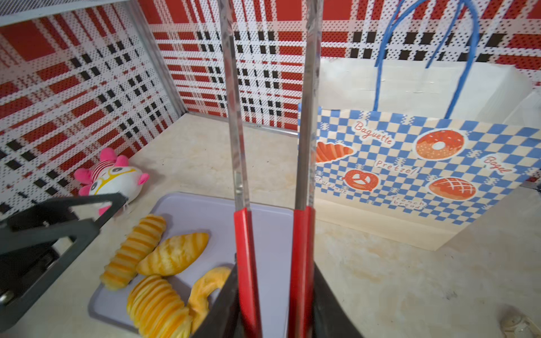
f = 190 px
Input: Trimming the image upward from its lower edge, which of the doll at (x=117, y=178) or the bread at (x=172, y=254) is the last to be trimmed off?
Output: the doll
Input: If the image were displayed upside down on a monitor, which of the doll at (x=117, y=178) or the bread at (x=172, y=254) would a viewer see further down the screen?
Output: the doll
